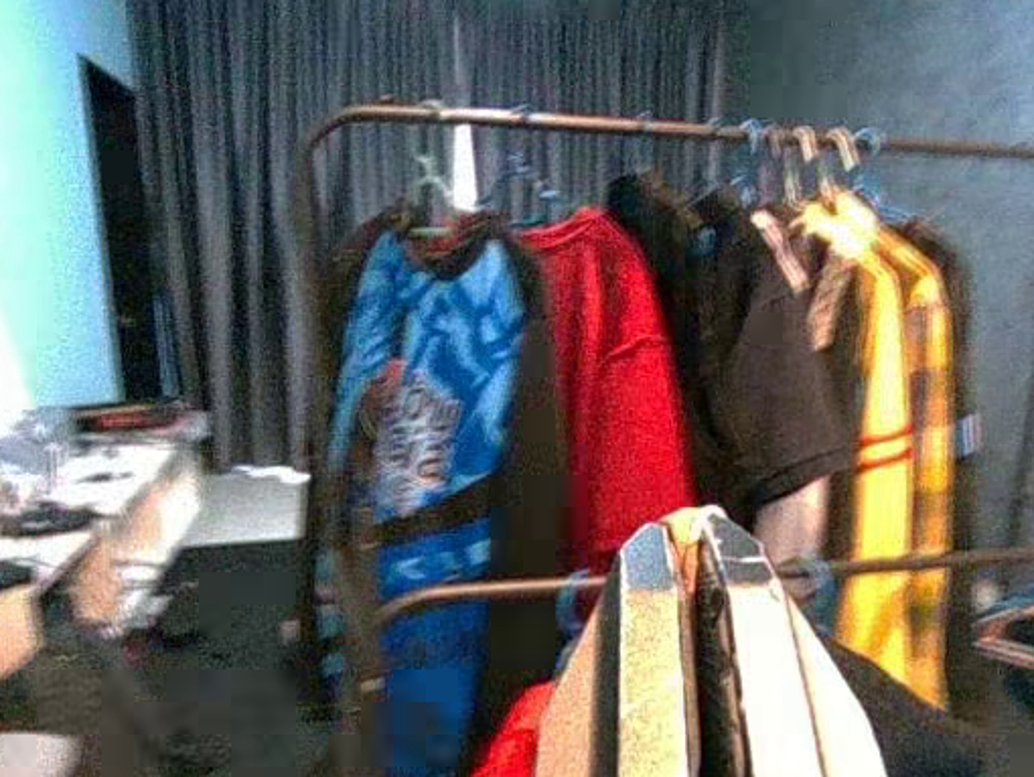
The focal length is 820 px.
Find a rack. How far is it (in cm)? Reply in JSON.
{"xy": [311, 258], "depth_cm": 84.8}
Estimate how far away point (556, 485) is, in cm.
78.4
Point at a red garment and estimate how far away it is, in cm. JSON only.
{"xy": [617, 386], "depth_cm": 78.9}
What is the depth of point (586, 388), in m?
0.799
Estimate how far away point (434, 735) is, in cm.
79.2
